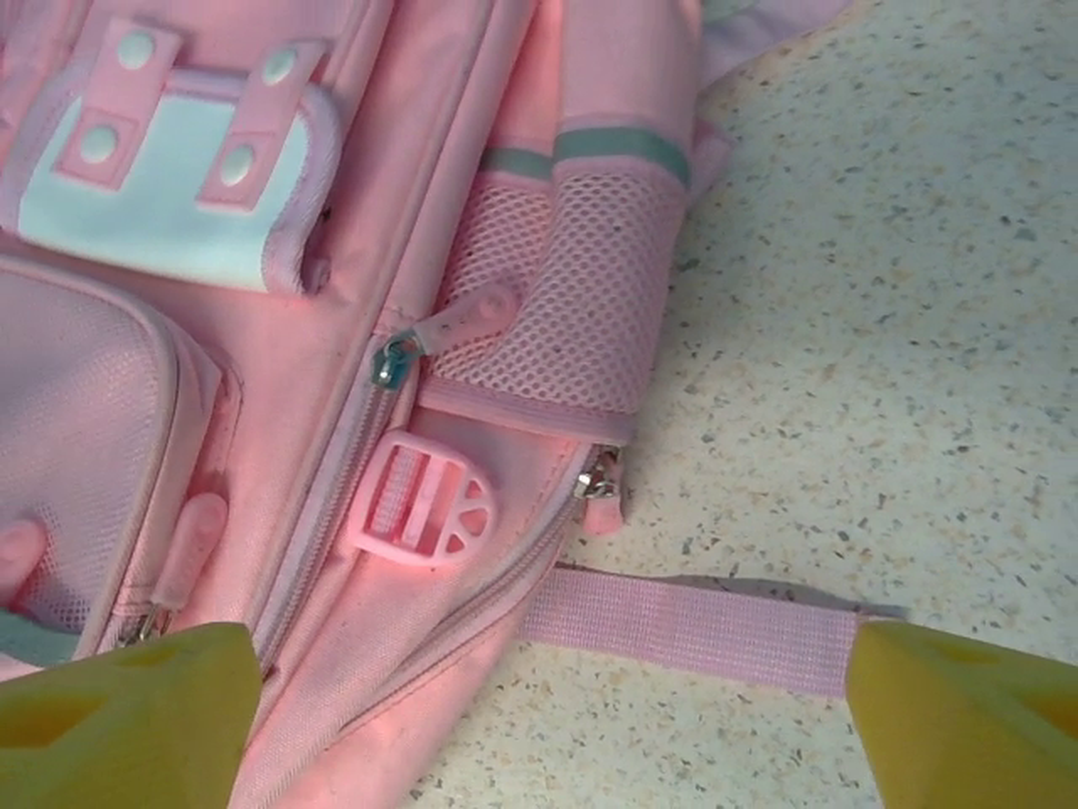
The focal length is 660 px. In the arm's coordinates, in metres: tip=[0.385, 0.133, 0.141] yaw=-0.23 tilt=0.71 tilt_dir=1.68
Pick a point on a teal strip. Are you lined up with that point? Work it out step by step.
Teal strip: pixel (608, 142)
Going straight down, the gripper lands at: (662, 595)
Error right in the picture ≈ -0.002 m
Error up in the picture ≈ 0.128 m
Picture right, in the arm's axes = (cos(yaw), sin(yaw)) = (cos(-0.23), sin(-0.23)) = (0.974, -0.228)
Picture up, in the arm's axes = (-sin(yaw), cos(yaw)) = (0.228, 0.974)
Move = error right × picture right + error up × picture up = -0.002 × (0.974, -0.228) + 0.128 × (0.228, 0.974) = (0.027, 0.125) m
Target = tip + move = (0.385, 0.133) + (0.027, 0.125) = (0.412, 0.258) m
Length of the move = √(0.027² + 0.125²) = 0.128 m
Lined up (within 0.02 m)? 0.128 ≥ 0.02, so no
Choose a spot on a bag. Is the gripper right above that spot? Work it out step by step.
Bag: pixel (334, 251)
Going straight down, the gripper lands at: (662, 595)
Error right in the picture ≈ -0.081 m
Error up in the picture ≈ 0.099 m
Picture right, in the arm's axes = (cos(yaw), sin(yaw)) = (cos(-0.23), sin(-0.23)) = (0.974, -0.228)
Picture up, in the arm's axes = (-sin(yaw), cos(yaw)) = (0.228, 0.974)
Move = error right × picture right + error up × picture up = -0.081 × (0.974, -0.228) + 0.099 × (0.228, 0.974) = (-0.056, 0.115) m
Target = tip + move = (0.385, 0.133) + (-0.056, 0.115) = (0.329, 0.248) m
Length of the move = √((-0.056)² + 0.115²) = 0.128 m
Lined up (within 0.02 m)? 0.128 ≥ 0.02, so no
